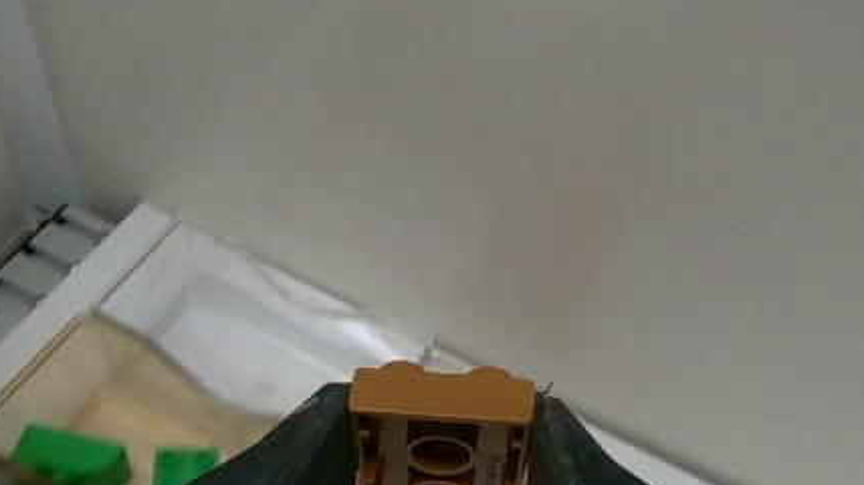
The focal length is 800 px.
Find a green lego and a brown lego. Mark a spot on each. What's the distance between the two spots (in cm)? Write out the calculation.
Green lego: pixel (89, 467), depth ≈ 37.2 cm
Brown lego: pixel (443, 439), depth ≈ 14.7 cm
Offset in the image plane ≈ 18.1 cm
Depth offset = 37.2 − 14.7 = 22.5 cm
Distance = √(offset in the image plane² + depth offset²) = √(18.1² + 22.5²) = 28.9 cm
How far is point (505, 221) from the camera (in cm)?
40.6
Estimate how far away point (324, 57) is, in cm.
37.4
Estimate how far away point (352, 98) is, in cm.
38.5
